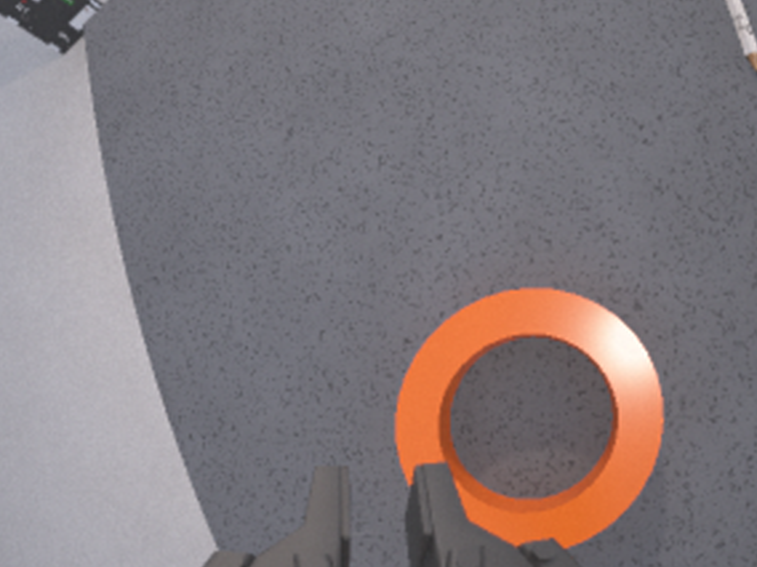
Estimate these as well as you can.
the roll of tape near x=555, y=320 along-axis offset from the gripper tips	8.8 cm.
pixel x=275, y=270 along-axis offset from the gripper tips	17.6 cm.
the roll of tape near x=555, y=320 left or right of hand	Right.
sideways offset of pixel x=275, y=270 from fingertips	Left 4.4 cm.
